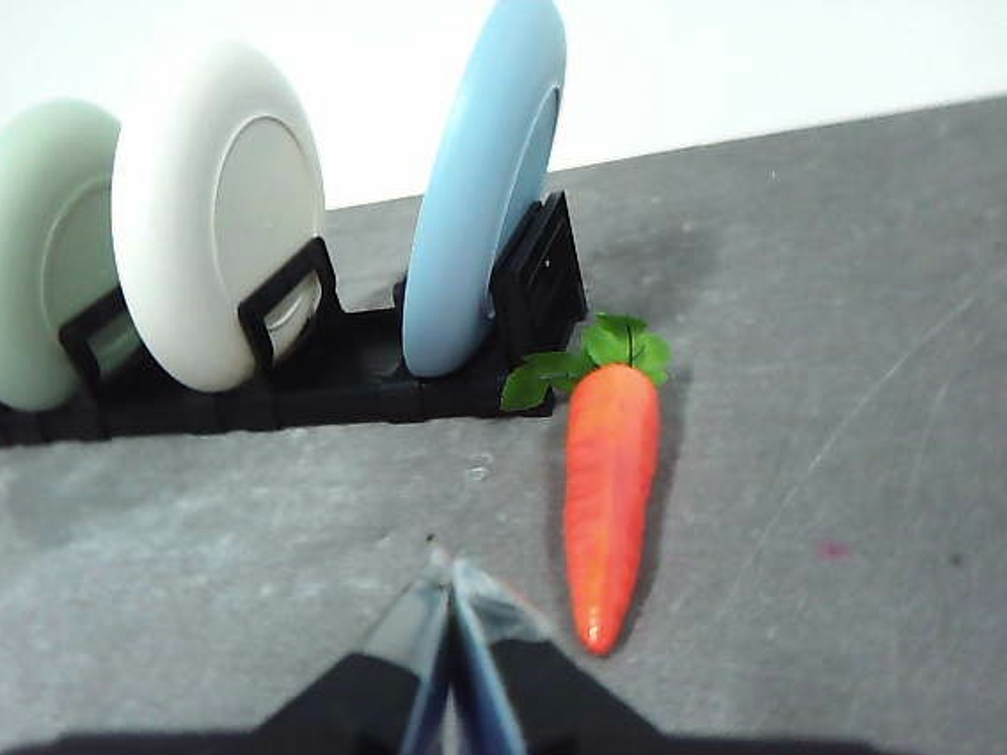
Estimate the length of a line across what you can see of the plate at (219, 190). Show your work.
True span ~ 17.0 cm
Edge pixels: (191, 55), (246, 379)
Apparent span = sqrt((246 - 191)**2 + (379 - 55)**2) = 329 px
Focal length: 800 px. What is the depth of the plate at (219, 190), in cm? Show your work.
Depth = focal length * true span / apparent span = 800 * 17.0 / 329 = 41.3 cm
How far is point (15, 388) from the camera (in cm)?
48.3
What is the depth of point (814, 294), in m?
0.44
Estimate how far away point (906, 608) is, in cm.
25.6
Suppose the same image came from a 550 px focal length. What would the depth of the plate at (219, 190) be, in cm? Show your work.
Depth = focal length * true span / apparent span = 550 * 17.0 / 329 = 28.4 cm
